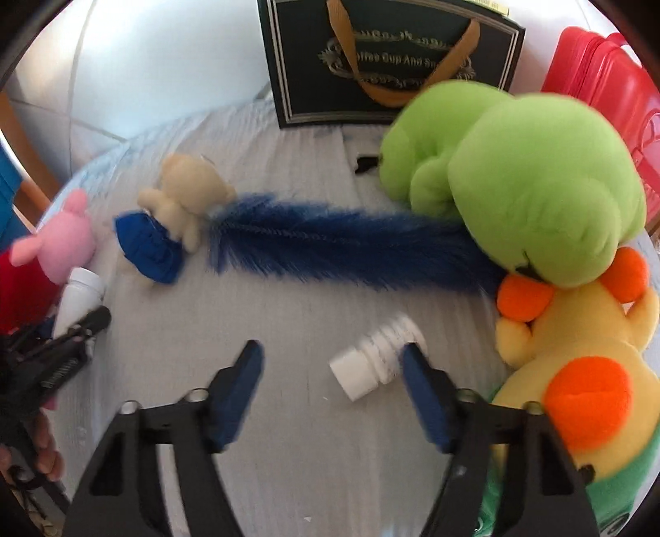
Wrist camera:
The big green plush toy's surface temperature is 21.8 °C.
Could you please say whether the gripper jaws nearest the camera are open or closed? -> The jaws nearest the camera are open.
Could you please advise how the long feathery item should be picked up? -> Please grip it gently near its central spine so that the soft fibres aren't crushed or pulled out.
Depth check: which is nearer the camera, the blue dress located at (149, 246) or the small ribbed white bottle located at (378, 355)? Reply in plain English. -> The small ribbed white bottle, it seems.
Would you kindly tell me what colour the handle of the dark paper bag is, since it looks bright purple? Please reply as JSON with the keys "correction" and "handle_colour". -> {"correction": "The handle is not purple.", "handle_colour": "golden brown"}
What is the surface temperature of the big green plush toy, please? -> It is 21.8 °C.
